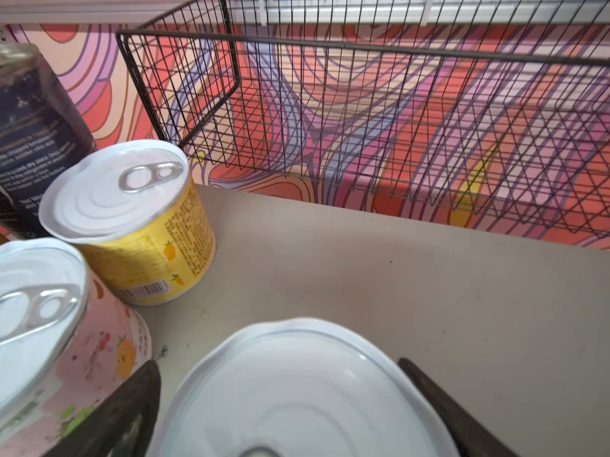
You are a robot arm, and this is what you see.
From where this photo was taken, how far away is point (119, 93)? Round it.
It's roughly 40 cm from the lens.
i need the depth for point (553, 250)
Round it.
Approximately 18 cm.
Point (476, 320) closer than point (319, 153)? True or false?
true
